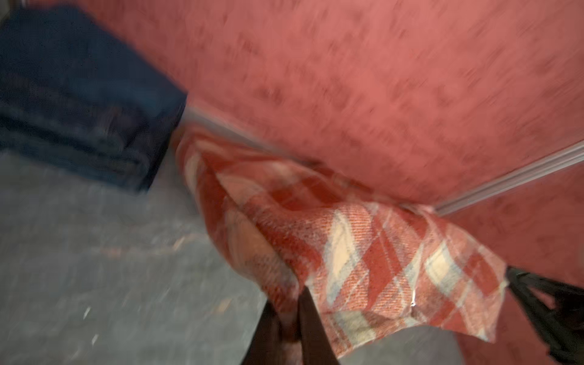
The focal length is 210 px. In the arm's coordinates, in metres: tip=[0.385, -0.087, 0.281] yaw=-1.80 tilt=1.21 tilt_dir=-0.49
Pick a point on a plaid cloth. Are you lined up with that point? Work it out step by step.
Plaid cloth: at (392, 269)
Going straight down, the gripper lands at: (174, 334)
Offset right in the image ≈ 0.126 m
Offset up in the image ≈ 0.037 m
Image right, in the arm's axes = (cos(yaw), sin(yaw)) = (cos(-1.80), sin(-1.80)) = (-0.227, -0.974)
Image up, in the arm's axes = (-sin(yaw), cos(yaw)) = (0.974, -0.227)
Move = offset right × image right + offset up × image up = 0.126 × (-0.227, -0.974) + 0.037 × (0.974, -0.227) = (0.007, -0.131) m
Target = tip + move = (0.385, -0.087) + (0.007, -0.131) = (0.392, -0.218) m
Length of the move = √(0.007² + (-0.131)²) = 0.131 m
Lined up (within 0.02 m)? 0.131 ≥ 0.02, so no
